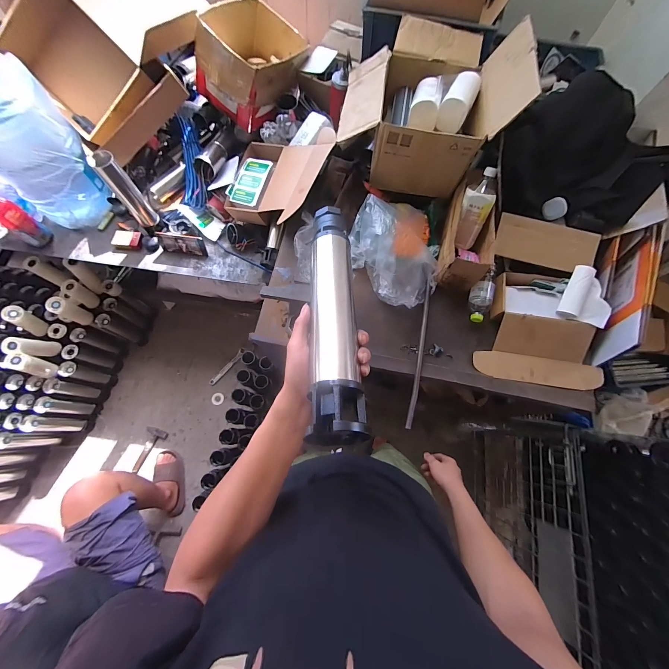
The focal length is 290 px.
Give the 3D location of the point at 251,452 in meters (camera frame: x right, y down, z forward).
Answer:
(-0.104, 0.148, 0.368)

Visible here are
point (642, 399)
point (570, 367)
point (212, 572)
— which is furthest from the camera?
point (642, 399)

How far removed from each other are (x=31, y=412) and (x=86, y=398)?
0.200 meters

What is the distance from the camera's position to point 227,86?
960 mm

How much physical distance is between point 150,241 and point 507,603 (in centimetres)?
131.1

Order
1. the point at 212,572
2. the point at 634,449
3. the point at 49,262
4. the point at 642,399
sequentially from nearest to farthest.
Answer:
the point at 212,572
the point at 634,449
the point at 49,262
the point at 642,399

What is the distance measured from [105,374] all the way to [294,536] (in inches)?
62.36

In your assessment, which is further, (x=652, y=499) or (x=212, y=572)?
(x=652, y=499)

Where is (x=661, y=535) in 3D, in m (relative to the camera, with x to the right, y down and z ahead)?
(0.900, 0.553, 0.806)

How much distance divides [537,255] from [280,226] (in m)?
0.779

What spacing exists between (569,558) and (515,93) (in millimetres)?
1206

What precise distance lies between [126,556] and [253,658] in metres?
1.066

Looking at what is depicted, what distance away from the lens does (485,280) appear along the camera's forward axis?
2.829 ft

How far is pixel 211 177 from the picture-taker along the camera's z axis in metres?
1.034

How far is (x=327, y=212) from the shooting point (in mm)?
476

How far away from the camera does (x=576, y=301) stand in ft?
2.623

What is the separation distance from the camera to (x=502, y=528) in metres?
1.130

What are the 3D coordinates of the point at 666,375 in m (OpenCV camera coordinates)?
(1.797, 0.223, 1.586)

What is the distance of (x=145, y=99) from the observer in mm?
896

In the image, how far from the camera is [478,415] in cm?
132.8

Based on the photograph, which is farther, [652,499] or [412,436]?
[412,436]

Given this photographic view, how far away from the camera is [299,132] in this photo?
1.000m

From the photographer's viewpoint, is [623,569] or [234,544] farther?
[623,569]
